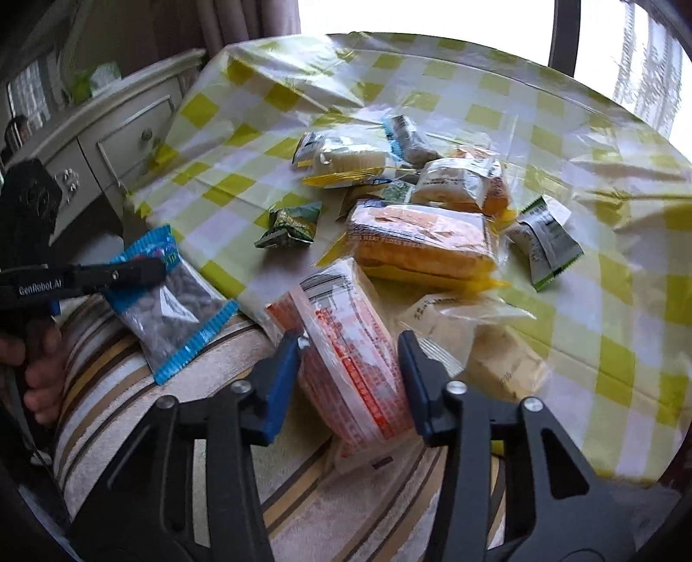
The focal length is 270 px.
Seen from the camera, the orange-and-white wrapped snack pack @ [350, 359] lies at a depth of 10.3 centimeters.
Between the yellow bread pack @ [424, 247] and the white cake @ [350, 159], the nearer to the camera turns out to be the yellow bread pack.
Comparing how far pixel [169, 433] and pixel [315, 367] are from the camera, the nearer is pixel [169, 433].
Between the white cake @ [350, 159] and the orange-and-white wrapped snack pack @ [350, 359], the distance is 17.2 centimeters.
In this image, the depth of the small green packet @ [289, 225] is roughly 19.9 centimeters.
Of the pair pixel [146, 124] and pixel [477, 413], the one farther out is pixel [146, 124].
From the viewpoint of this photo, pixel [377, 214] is 18.6 centimeters away.
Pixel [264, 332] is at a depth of 18.4 centimeters.
